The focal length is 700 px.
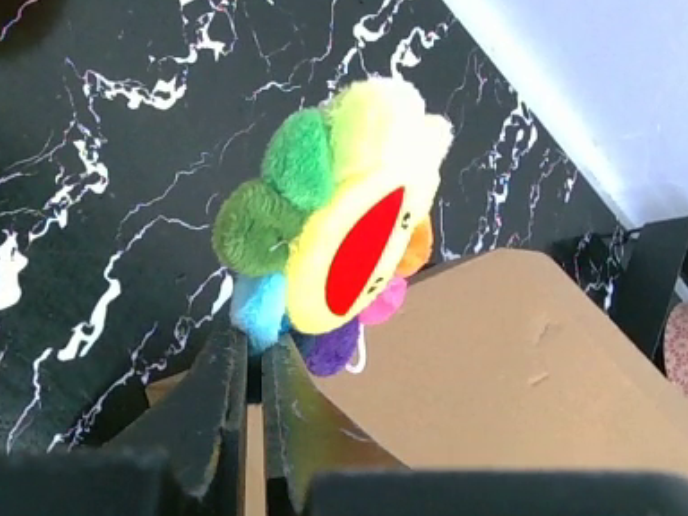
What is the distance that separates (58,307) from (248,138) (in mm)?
165

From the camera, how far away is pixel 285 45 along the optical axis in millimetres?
478

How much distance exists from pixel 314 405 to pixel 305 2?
449 mm

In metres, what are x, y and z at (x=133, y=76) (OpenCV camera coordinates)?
(-0.124, -0.107, 0.399)

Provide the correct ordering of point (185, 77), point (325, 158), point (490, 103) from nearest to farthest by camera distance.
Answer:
1. point (325, 158)
2. point (185, 77)
3. point (490, 103)

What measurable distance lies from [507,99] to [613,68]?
89mm

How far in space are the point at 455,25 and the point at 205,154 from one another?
0.948ft

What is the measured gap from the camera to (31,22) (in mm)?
363

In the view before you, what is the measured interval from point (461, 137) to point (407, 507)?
1.875 ft

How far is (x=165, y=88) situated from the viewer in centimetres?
41.2

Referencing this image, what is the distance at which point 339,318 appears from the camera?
0.498ft

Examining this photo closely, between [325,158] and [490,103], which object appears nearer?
[325,158]

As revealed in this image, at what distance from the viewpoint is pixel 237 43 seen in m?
0.452

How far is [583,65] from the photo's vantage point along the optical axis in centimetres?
62.9

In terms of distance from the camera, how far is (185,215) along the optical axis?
40.8 cm

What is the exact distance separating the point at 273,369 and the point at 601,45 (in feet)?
1.894

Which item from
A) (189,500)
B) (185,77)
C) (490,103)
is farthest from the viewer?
(490,103)

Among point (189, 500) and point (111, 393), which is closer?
point (189, 500)

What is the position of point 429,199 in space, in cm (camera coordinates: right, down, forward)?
(1.8, -1.3, 15.5)

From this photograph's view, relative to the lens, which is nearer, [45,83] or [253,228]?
[253,228]

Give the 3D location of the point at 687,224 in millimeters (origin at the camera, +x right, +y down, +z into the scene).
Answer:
(308, -30, 663)

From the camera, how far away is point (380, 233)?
5.72 inches

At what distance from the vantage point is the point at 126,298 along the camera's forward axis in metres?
0.376
